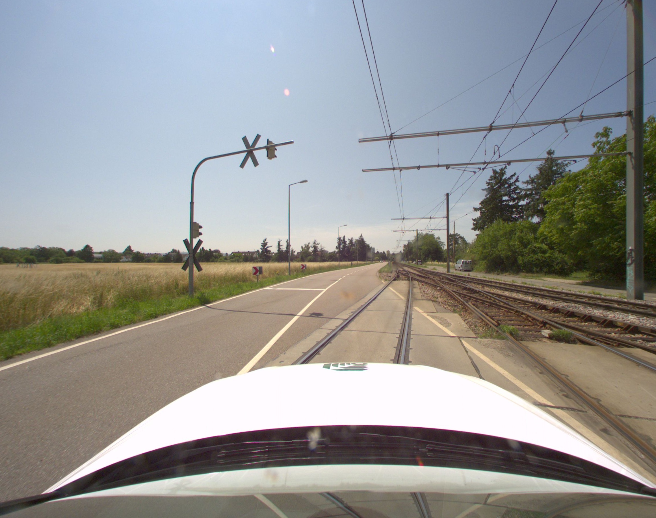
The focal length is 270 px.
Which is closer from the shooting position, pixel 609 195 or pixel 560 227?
pixel 609 195

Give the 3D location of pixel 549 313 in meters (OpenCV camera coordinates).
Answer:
(6.99, 1.71, 8.28)

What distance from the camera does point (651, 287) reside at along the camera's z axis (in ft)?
50.3

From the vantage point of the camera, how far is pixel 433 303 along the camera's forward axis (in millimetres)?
9645

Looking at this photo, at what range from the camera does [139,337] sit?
5830 mm

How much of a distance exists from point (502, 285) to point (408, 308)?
12263 mm

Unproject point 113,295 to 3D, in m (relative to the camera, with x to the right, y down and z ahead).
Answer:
(-6.81, 1.17, 9.11)

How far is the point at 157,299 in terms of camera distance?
1013cm

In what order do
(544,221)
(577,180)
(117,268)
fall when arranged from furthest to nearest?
1. (117,268)
2. (544,221)
3. (577,180)

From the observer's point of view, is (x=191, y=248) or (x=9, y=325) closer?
(x=9, y=325)

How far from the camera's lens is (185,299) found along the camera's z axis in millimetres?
10410

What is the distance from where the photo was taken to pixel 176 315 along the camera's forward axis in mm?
8010

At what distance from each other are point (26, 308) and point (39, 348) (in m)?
2.17

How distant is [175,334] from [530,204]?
2385 inches

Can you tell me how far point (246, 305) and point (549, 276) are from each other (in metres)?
28.8

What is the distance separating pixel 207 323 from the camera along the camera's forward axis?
7097 millimetres

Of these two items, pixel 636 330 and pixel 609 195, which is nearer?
pixel 636 330

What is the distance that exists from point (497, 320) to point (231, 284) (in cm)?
1248

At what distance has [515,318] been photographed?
26.2 ft

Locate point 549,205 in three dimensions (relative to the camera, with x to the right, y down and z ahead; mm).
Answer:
(16230, -3843, 19220)

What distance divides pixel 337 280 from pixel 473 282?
1028cm

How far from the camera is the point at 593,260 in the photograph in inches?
778

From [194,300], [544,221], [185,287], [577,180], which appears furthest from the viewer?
[544,221]
